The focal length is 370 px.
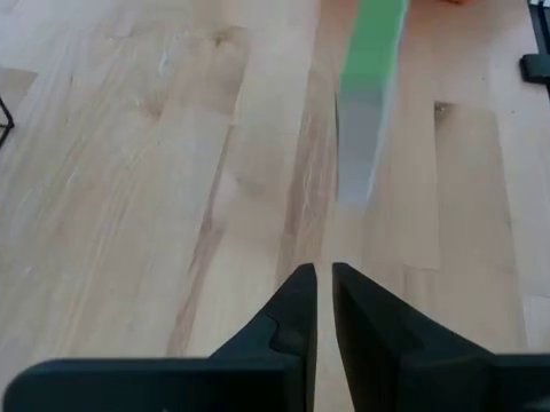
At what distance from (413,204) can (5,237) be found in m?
0.236

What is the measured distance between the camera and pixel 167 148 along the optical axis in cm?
23.9

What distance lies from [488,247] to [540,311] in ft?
0.141

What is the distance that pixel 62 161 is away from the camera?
231mm

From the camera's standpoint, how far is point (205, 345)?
18.6 centimetres

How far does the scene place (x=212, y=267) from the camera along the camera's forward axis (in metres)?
0.205

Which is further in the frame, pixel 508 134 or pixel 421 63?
pixel 421 63

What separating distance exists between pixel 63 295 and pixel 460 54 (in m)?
0.323

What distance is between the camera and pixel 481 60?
0.290 meters

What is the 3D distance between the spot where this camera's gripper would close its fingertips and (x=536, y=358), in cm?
7.6

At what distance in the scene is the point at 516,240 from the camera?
0.219 m

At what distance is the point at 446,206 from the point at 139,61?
23.5cm

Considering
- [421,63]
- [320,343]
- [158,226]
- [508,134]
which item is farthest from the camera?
[421,63]

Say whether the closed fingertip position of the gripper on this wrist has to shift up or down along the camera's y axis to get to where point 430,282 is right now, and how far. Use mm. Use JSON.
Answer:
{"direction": "down", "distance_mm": 23}

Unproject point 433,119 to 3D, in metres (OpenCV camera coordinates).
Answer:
(0.113, -0.062, 0.260)

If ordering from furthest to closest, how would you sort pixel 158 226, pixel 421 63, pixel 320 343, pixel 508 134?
pixel 421 63 → pixel 508 134 → pixel 158 226 → pixel 320 343

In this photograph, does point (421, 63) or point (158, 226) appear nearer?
point (158, 226)

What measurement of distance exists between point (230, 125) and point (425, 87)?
148mm

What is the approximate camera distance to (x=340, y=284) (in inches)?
3.56

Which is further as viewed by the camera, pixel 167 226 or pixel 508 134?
pixel 508 134

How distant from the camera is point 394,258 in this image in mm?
212

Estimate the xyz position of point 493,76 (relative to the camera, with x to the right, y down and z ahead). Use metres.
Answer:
(0.170, -0.101, 0.282)

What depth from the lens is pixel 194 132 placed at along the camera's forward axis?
0.806 feet

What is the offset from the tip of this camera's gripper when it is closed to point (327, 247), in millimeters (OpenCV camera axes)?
(16, 4, 104)

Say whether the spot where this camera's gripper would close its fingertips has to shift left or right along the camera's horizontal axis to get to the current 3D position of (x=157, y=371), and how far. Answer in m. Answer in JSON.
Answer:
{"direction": "left", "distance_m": 0.025}

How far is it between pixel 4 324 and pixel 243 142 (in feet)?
0.534

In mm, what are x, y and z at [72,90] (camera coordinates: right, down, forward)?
(-138, -79, 257)
